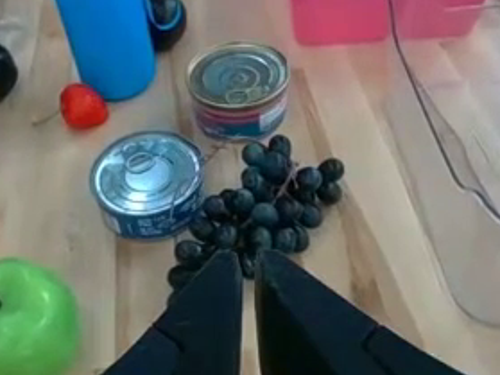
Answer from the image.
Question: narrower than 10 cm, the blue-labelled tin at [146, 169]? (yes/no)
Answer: Yes

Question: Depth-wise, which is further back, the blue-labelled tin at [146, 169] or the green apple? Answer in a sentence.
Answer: Measured from the camera, the farther of the blue-labelled tin at [146, 169] and the green apple is the blue-labelled tin.

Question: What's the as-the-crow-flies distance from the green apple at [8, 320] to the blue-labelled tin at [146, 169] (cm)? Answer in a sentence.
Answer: The 3D distance between the green apple at [8, 320] and the blue-labelled tin at [146, 169] comes to 15.6 cm.

